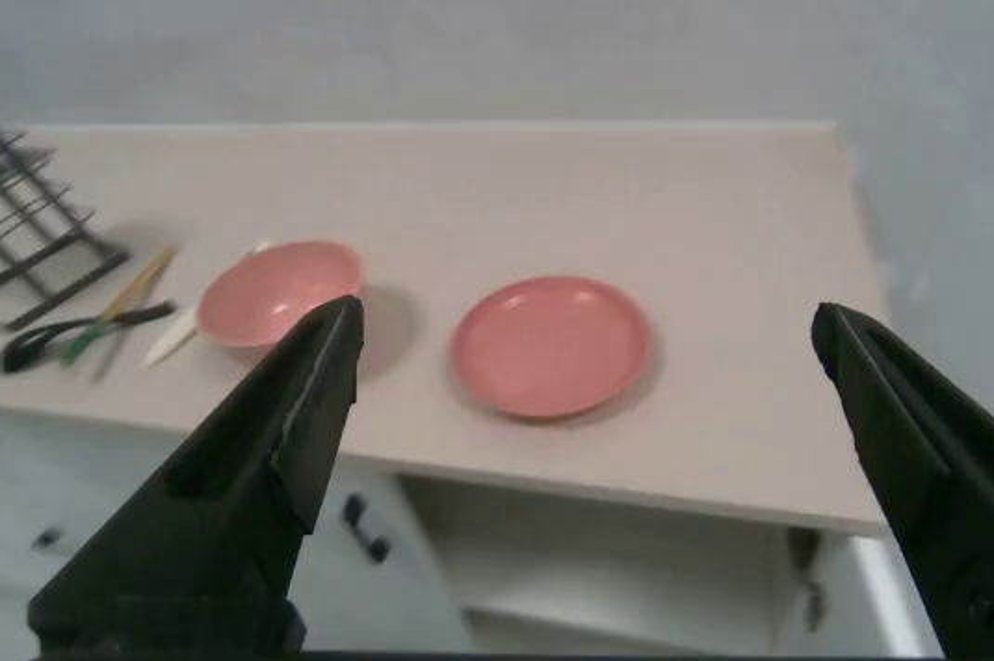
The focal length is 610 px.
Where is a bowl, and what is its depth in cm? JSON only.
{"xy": [292, 277], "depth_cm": 59.8}
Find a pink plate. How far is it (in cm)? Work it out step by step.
Pixel: (552, 340)
Edge pixels: (452, 347), (649, 347)
Span in the image = 649 - 452 = 197 px
True span ≈ 17.5 cm
Distance from the camera = focal length * true span / span in the image = 610 * 17.5 / 197 = 54.2 cm
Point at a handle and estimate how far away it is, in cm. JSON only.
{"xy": [374, 544], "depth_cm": 64.5}
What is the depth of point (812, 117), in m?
0.82
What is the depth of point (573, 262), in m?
0.65
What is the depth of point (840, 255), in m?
0.61
